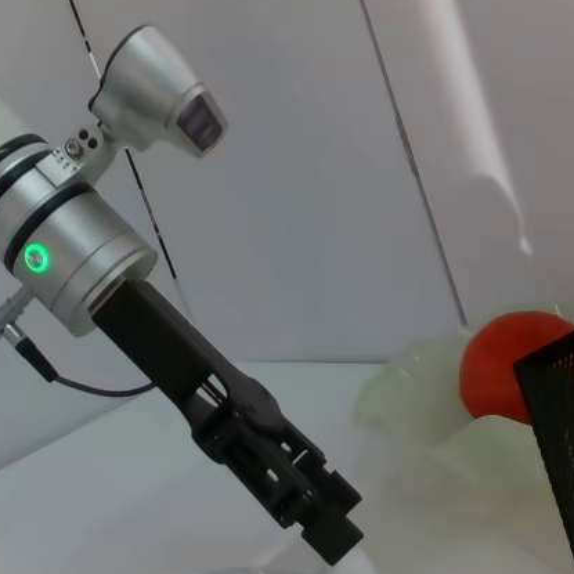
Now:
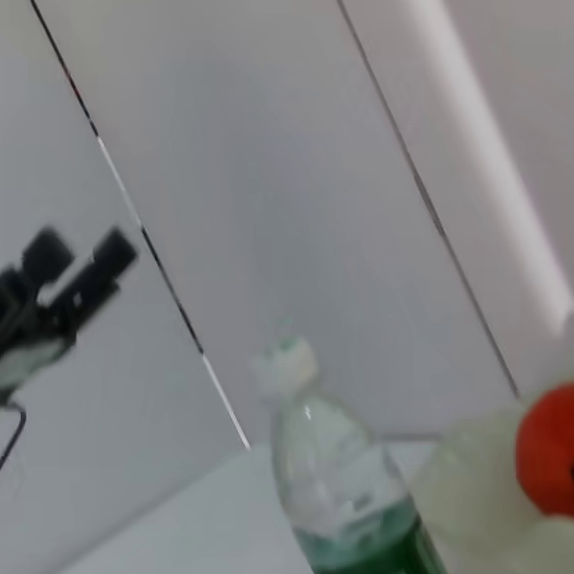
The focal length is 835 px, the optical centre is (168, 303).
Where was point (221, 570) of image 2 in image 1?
[181, 466]
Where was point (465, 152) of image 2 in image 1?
[445, 94]
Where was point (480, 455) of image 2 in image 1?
[428, 371]
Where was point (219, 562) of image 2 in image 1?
[179, 459]
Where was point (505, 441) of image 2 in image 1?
[452, 361]
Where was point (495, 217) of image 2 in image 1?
[465, 158]
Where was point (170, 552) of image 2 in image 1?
[133, 451]
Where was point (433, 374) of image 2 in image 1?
[391, 303]
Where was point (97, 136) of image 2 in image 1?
[89, 51]
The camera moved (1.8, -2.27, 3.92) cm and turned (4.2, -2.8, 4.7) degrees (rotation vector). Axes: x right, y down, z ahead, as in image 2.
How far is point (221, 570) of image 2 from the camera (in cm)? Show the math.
Same point in image 1: (181, 466)
Lens distortion: small
Without the rotation = (181, 466) rotated by (-4.2, 2.8, -4.7) degrees = (239, 528)
Parallax in y = 528 - 570 = -42 px
Pixels from centre = 528 - 303 = 225 px
Depth = (focal length · move down - pixels from centre · move ahead) / parallax = (835 · (-2.27) - 225 · 3.92) / (-42) = (-1895.45 - 882) / (-42) = -2777.45 / (-42) = 66.1 cm
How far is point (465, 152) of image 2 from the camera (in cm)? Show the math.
Same point in image 1: (445, 94)
Lens distortion: small
Without the rotation = (445, 94) rotated by (-4.2, 2.8, -4.7) degrees = (470, 131)
Parallax in y = 131 - 152 = -21 px
Pixels from centre = 131 - 303 = -172 px
Depth = (focal length · move down - pixels from centre · move ahead) / parallax = (835 · (-2.27) - (-172) · 3.92) / (-21) = (-1895.45 - (-674.24)) / (-21) = -1221.21 / (-21) = 58.2 cm
